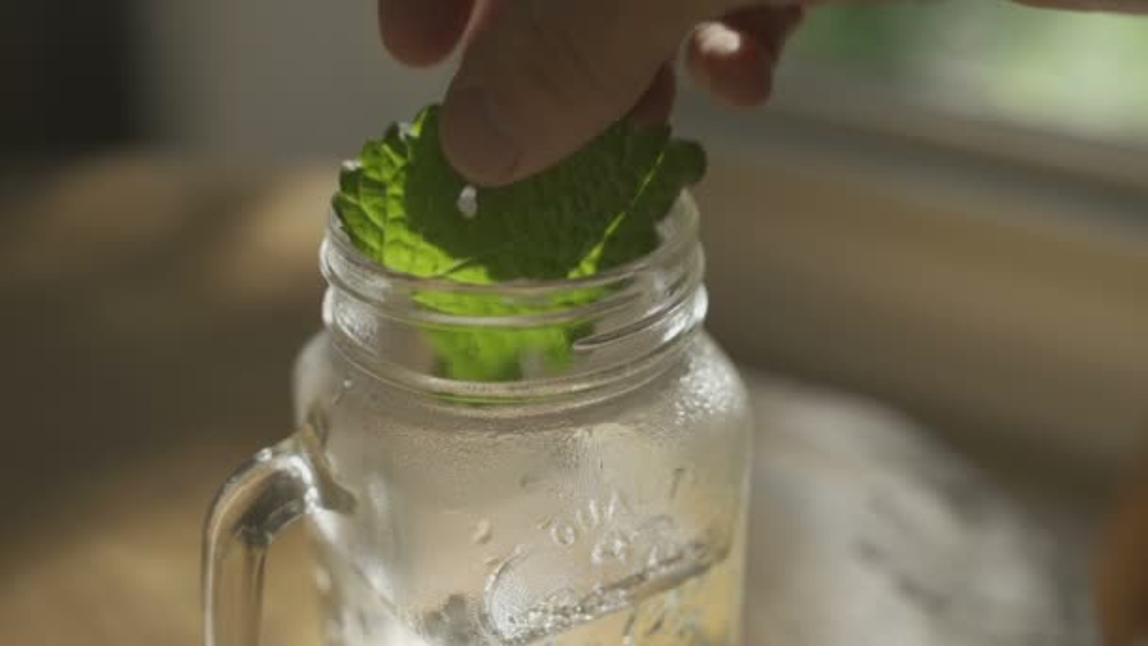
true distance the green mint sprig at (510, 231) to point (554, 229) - 0.008 m
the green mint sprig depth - 0.401 m
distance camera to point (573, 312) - 0.399 m
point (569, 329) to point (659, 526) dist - 0.051 m
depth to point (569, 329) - 0.402 m
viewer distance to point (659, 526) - 0.432 m
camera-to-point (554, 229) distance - 0.401 m
